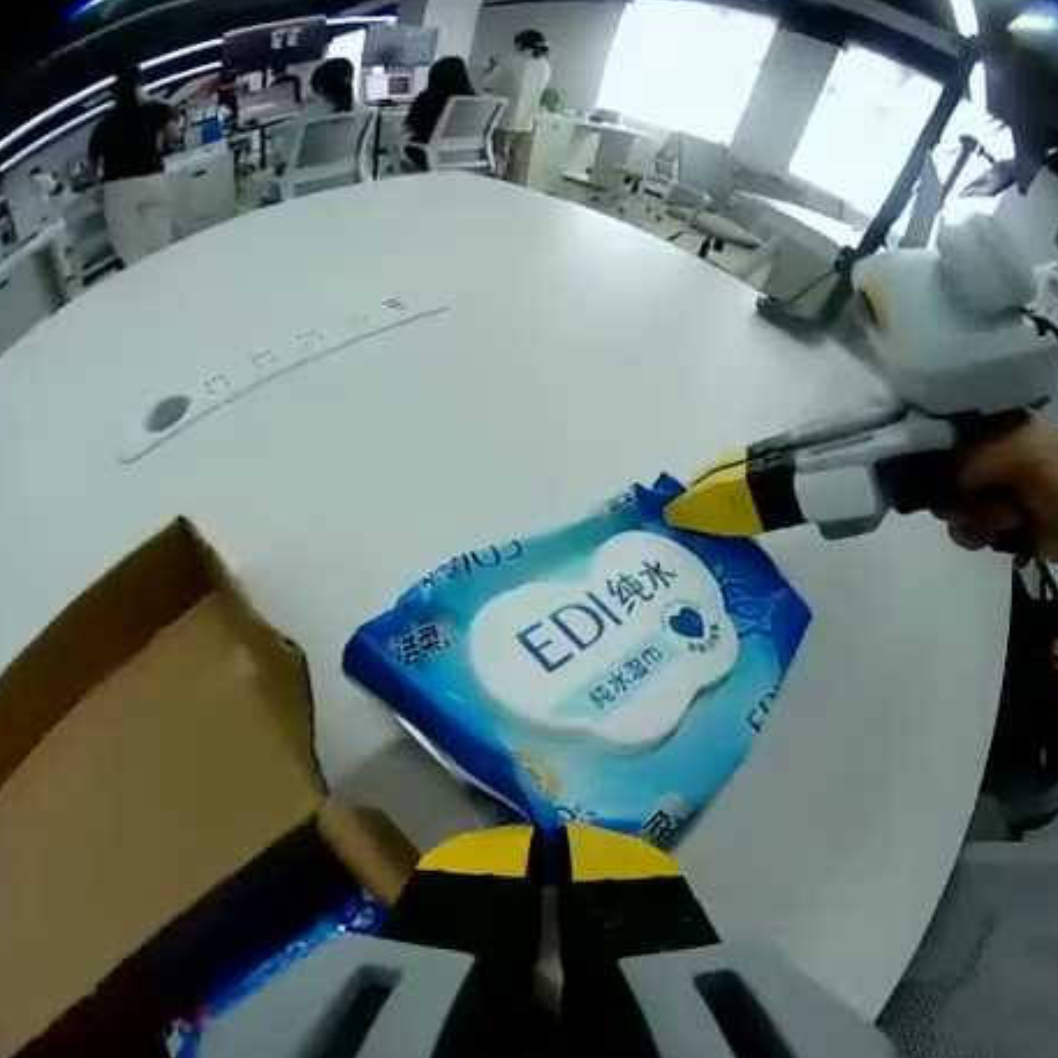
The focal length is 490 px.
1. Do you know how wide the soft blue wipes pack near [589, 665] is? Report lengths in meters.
About 0.110 meters, judging by the image.
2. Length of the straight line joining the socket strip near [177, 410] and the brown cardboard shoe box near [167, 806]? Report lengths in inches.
It's about 12.2 inches.
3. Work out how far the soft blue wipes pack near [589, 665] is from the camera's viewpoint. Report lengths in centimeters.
The soft blue wipes pack near [589, 665] sits about 14.5 centimeters away.
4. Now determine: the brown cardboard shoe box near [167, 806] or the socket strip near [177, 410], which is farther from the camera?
Looks like the socket strip.
